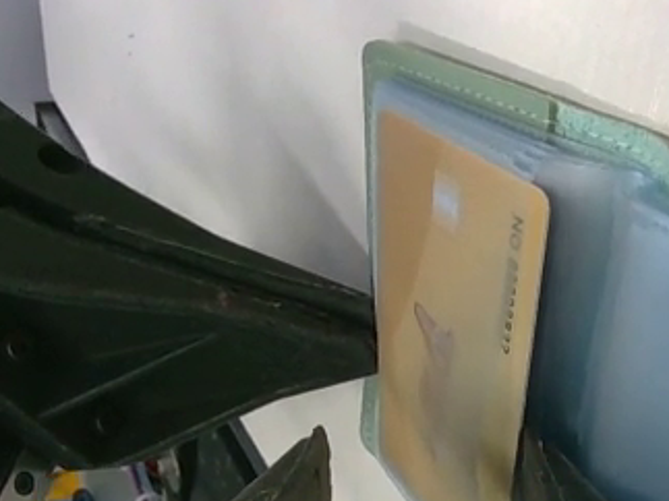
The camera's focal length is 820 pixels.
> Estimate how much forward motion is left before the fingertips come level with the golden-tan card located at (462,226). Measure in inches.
1.1
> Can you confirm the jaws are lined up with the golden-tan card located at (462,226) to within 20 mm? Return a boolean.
False
